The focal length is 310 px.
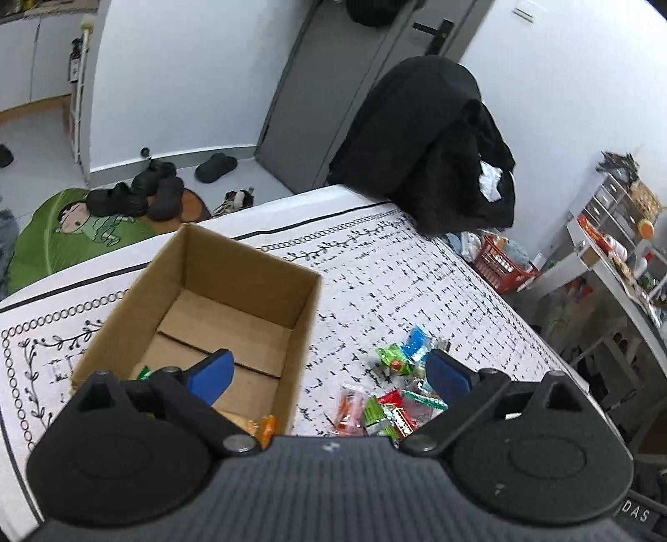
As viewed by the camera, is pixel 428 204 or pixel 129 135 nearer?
pixel 428 204

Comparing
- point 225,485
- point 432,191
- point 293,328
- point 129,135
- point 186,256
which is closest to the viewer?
point 225,485

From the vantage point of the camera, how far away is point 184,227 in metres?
0.278

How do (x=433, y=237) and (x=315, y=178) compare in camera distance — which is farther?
(x=315, y=178)

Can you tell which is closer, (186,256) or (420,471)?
(420,471)

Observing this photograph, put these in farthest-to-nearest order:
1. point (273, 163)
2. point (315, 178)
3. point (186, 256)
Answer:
point (273, 163), point (315, 178), point (186, 256)

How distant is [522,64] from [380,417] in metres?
1.086

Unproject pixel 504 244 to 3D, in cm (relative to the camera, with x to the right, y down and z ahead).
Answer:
(42.7, -8.1, 67.5)

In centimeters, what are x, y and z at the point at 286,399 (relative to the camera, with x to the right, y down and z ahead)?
(-3.4, 9.3, 22.4)

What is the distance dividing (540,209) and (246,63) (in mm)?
1304

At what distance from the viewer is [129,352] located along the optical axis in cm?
22.4

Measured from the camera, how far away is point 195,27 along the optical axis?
791 millimetres

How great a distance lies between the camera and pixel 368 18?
0.867m

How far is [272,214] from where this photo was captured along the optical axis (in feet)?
1.586

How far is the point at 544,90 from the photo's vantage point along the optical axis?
670 mm

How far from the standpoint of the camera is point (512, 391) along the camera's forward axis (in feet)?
0.261

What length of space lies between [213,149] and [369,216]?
109.6 centimetres

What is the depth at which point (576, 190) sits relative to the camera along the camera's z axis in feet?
2.353

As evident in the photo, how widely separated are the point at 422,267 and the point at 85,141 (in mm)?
1289

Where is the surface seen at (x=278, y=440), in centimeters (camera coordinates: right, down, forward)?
(-1.1, 3.5, 6.1)

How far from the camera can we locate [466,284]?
562 millimetres

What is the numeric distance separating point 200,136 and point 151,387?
4.725 feet

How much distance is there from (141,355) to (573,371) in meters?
0.775
